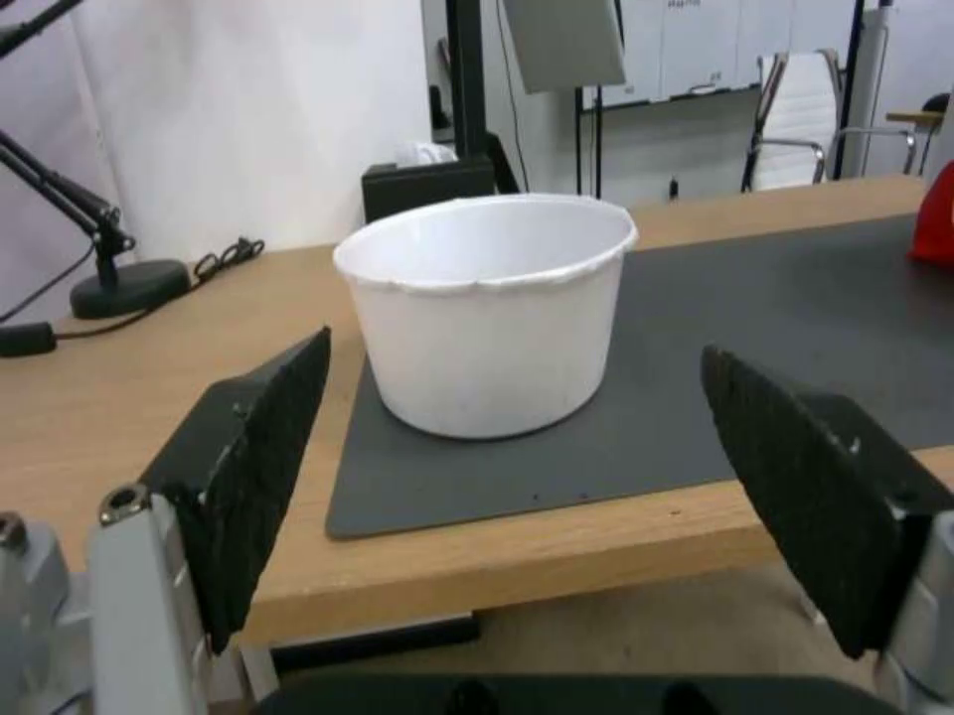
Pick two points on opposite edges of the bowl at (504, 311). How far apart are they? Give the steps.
True size ≈ 17.9 cm
Endpoints: (366, 348), (619, 282)
Size in pixels = sqrt((619 - 366)^2 + (348 - 282)^2) = 261 px
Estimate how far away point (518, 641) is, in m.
1.158
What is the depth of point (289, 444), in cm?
10.4
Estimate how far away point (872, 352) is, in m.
0.380
